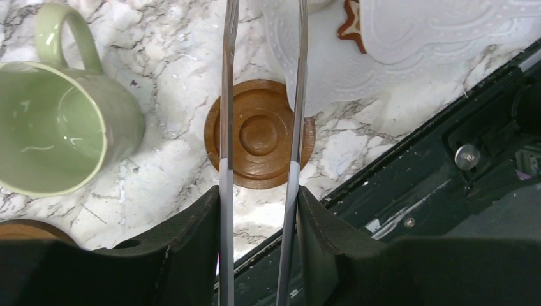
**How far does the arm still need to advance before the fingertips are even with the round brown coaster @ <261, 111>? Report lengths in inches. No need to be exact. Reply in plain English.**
Moving straight along its axis, the tool tip reaches the level of the round brown coaster @ <261, 111> after 5 in.

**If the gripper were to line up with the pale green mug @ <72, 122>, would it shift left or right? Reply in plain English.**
To bring the tool in line with the pale green mug @ <72, 122>, nudge it left.

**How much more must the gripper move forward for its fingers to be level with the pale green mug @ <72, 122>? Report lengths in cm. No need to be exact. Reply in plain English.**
The along-axis distance from the fingertips to the pale green mug @ <72, 122> works out to 10 cm.

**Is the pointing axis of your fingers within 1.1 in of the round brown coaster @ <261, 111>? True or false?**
False.

